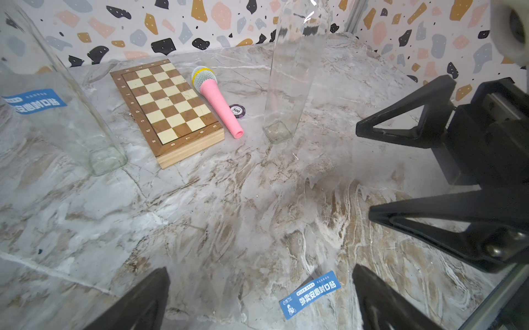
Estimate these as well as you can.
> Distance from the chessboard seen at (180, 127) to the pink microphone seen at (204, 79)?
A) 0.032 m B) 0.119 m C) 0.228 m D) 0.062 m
B) 0.119 m
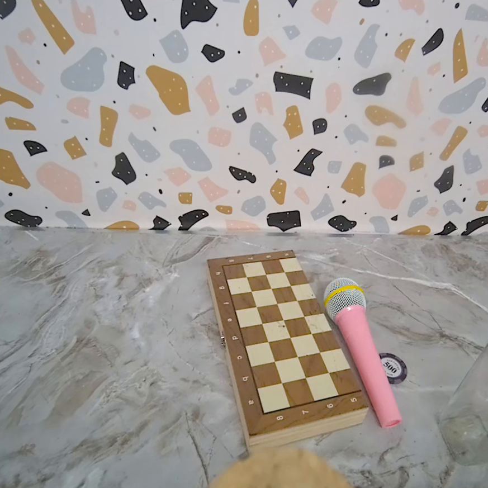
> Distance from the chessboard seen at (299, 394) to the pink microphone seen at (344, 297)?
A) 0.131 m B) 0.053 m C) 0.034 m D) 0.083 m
A) 0.131 m
